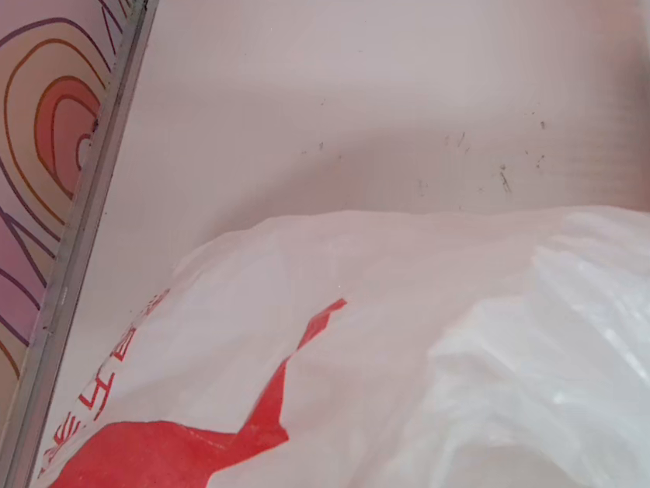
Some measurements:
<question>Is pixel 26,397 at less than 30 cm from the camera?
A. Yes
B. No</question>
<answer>B.</answer>
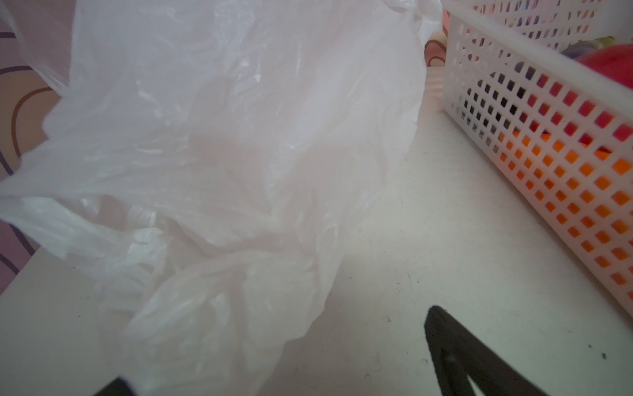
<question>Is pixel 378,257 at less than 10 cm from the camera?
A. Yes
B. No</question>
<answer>B.</answer>
